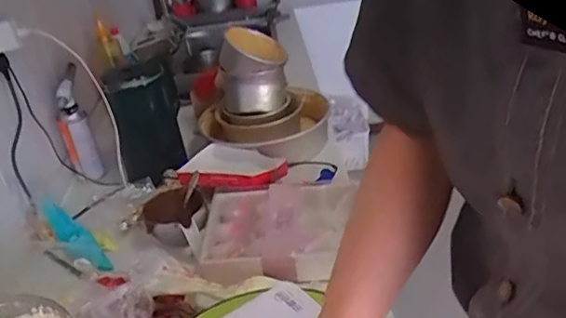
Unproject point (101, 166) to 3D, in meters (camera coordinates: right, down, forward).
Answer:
(-0.454, 0.020, 1.422)

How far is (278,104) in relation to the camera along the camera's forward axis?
141.8cm

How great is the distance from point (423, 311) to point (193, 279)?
14.92 inches

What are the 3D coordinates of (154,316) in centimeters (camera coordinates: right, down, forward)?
(-18.7, 23.1, 83.5)

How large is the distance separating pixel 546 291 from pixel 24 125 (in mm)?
1059

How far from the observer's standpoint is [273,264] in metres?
0.925

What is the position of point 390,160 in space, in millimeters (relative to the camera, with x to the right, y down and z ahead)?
(86, 1, 456)

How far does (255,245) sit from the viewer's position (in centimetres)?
95.4

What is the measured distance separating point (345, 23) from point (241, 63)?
60.67 inches

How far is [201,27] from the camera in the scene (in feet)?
8.336

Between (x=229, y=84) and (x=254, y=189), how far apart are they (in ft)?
1.218

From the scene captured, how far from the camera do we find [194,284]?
2.827ft

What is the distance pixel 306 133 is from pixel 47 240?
600 millimetres

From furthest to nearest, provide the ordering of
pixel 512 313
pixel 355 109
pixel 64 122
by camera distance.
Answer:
1. pixel 355 109
2. pixel 64 122
3. pixel 512 313

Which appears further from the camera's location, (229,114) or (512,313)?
(229,114)

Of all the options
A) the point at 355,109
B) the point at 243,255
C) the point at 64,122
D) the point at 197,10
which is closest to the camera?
the point at 243,255

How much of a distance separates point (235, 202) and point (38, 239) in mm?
380

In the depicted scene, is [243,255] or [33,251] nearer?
[243,255]

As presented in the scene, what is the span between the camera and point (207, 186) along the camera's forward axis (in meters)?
1.118

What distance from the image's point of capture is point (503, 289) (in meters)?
0.361

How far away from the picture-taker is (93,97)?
4.685ft

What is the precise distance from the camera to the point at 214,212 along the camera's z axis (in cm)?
106.3

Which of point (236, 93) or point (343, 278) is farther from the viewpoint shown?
point (236, 93)
